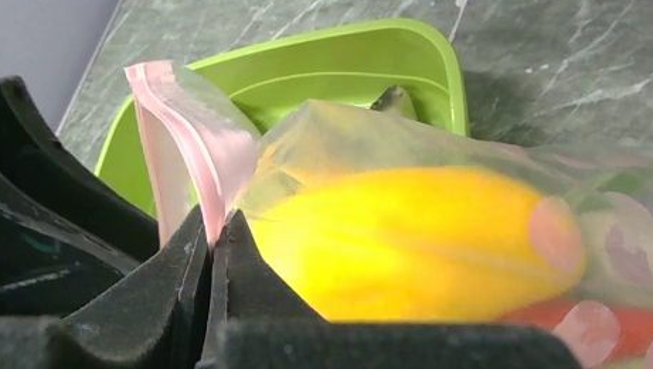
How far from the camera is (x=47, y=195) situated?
25.4cm

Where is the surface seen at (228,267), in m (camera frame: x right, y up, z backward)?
(-0.016, -0.013, -0.100)

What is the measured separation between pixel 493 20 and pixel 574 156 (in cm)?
13.6

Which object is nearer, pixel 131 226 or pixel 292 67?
pixel 131 226

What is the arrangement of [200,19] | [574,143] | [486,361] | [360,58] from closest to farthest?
[486,361] → [574,143] → [360,58] → [200,19]

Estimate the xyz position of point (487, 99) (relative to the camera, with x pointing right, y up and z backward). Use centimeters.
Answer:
(11.6, 6.3, -46.7)

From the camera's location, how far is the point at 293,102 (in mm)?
556

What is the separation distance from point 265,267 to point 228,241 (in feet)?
0.057

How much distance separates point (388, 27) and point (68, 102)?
58.9 centimetres

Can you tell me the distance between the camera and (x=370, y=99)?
1.690 ft

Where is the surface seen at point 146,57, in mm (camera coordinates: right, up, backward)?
(-222, 157, -727)

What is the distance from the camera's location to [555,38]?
0.455 meters

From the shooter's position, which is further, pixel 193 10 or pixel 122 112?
pixel 193 10

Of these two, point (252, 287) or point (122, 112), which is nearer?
point (252, 287)

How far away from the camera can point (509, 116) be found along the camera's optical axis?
1.488ft

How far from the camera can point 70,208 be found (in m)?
0.255

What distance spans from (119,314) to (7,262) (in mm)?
187

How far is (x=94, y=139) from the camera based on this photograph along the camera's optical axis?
0.731 meters

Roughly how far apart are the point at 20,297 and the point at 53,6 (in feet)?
2.223

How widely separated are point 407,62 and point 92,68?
50.0cm

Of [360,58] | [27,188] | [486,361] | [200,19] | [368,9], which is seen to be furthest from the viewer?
[200,19]

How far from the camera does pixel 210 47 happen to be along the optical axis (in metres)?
0.666

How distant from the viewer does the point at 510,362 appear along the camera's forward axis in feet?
0.112
